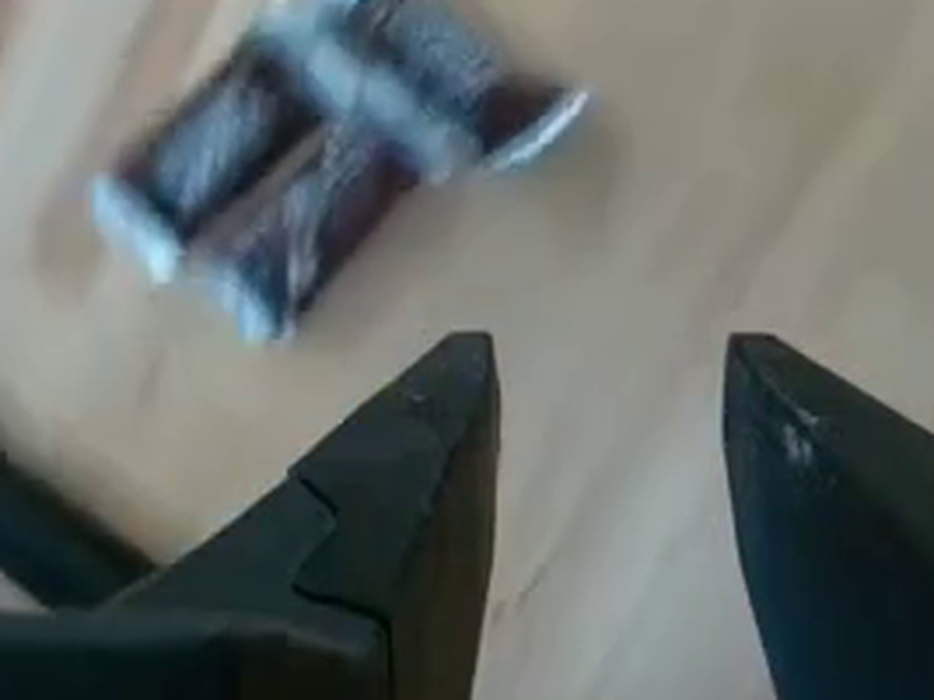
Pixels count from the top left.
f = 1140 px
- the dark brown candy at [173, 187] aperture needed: 2.8cm.
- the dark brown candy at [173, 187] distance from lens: 30.2cm.
